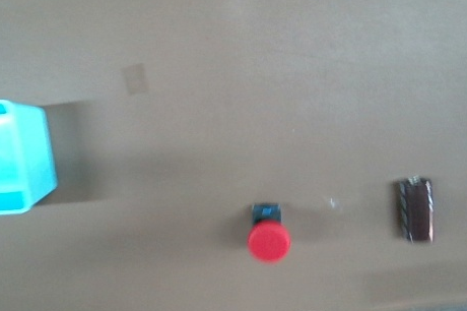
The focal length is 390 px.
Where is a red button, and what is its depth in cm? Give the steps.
Location: (269, 238)
Opposite edges: (248, 240), (289, 240)
Apparent size = 289 - 248 = 41 px
Physical size ≈ 3.8 cm
Depth = focal length × physical size / apparent size = 390 × 3.8 / 41 = 36.1 cm
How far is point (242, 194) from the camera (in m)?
0.426
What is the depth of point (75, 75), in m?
0.420
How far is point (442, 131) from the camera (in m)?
0.392
